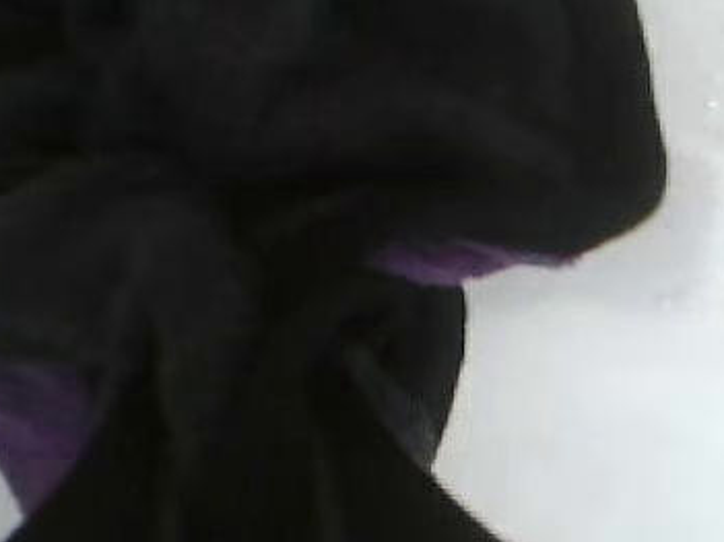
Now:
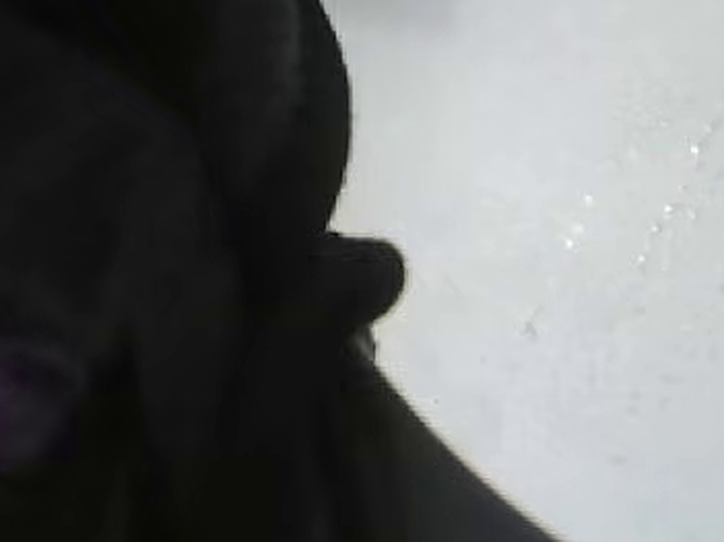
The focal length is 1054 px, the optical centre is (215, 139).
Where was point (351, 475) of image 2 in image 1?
on the gripper
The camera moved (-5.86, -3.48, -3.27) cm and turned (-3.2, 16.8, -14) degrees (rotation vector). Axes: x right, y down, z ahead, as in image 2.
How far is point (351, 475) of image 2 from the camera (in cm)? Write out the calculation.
In image 1: it moves with the camera, so can't triangulate
Estimated depth ≈ 8.7 cm
